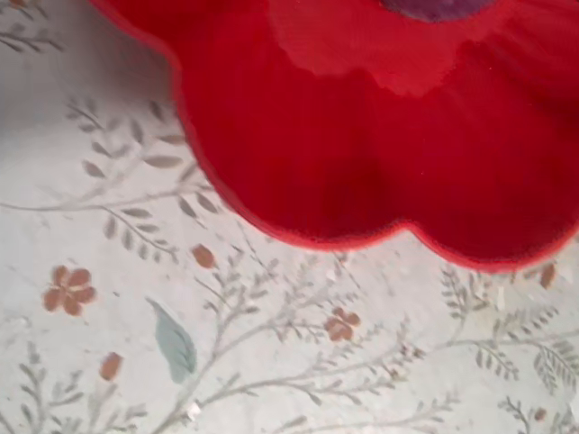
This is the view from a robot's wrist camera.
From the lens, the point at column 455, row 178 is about 22.7 cm away.
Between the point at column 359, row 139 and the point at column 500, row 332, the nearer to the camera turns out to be the point at column 359, row 139.
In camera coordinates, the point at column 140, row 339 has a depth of 21.3 cm.
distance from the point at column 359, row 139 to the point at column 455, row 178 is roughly 3.8 cm
